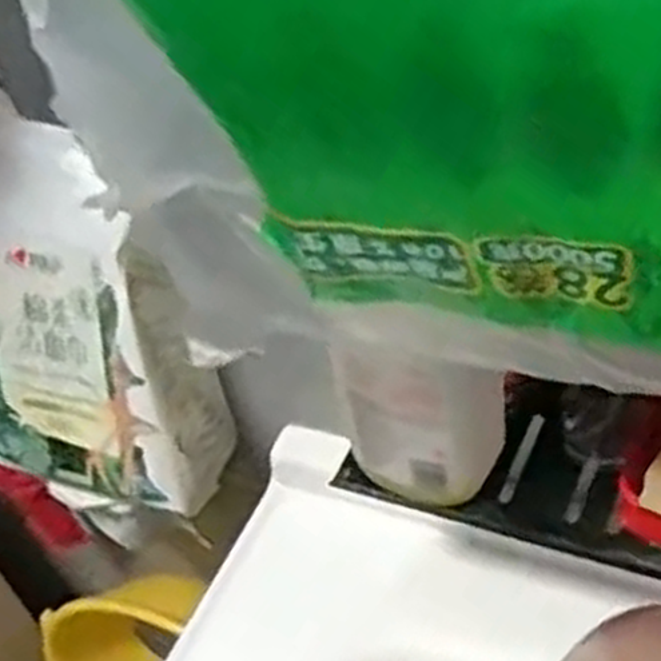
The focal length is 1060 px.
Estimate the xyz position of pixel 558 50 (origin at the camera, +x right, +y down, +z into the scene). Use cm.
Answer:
(5.6, -6.7, 26.3)

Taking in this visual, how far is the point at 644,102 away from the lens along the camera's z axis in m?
0.264

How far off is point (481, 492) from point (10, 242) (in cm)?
34.7

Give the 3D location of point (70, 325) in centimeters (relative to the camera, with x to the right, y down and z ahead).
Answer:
(-17.3, -0.1, 74.6)

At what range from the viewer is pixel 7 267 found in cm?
73.3

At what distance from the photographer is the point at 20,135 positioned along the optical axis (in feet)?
2.208

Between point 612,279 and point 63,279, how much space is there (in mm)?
478

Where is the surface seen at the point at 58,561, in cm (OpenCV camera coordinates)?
(-25.8, 22.3, 103.1)

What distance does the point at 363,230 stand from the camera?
344 millimetres

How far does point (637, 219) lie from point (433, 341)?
161mm

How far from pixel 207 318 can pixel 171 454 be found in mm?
299

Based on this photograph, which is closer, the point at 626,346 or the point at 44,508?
the point at 626,346

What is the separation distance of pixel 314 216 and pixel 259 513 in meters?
0.464

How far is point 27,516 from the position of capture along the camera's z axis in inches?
38.92

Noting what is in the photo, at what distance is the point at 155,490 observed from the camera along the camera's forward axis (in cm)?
77.3

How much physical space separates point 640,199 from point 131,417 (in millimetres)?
510

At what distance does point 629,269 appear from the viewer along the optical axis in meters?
0.317

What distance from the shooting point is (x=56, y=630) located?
1048mm

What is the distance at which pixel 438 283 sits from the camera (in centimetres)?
35.7
